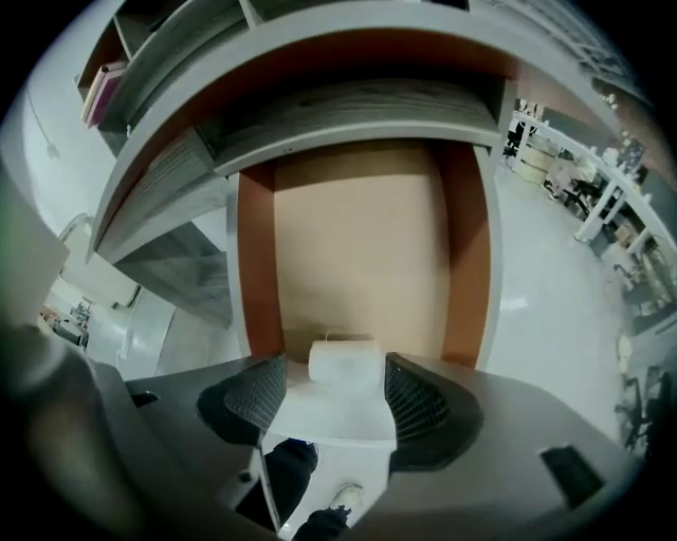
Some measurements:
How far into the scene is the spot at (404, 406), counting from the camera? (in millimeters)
60 millimeters.
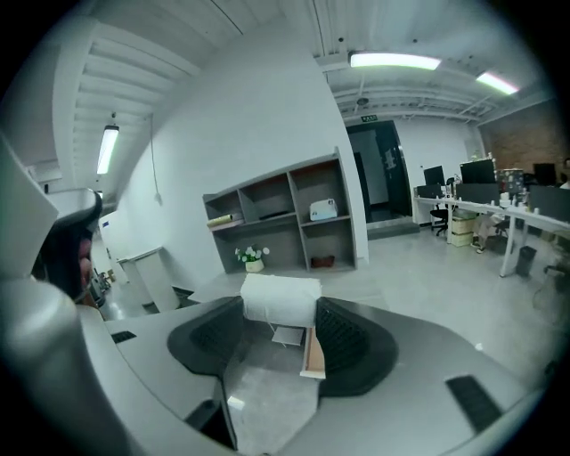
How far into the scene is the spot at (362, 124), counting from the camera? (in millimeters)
2579 millimeters.
